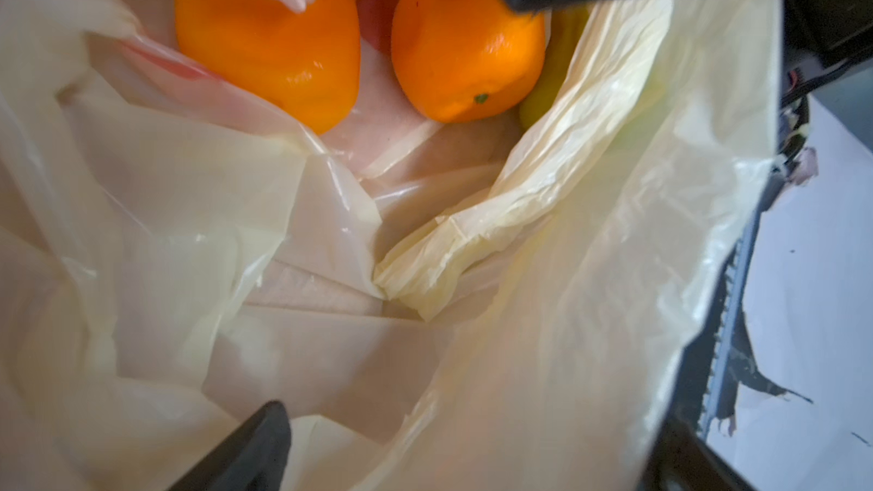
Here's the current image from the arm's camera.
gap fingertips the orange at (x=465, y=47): 0.127 metres.
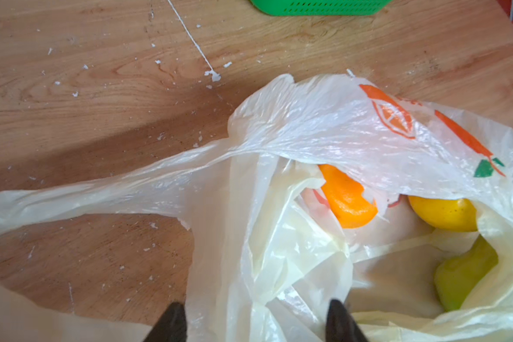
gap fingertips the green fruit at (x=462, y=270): 0.267 metres.
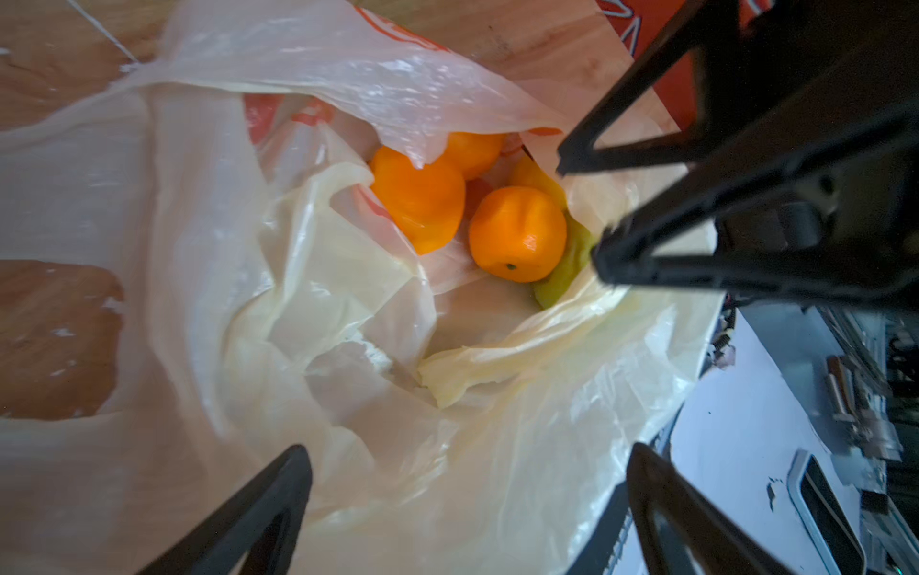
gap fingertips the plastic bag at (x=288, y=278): 0.114 metres.
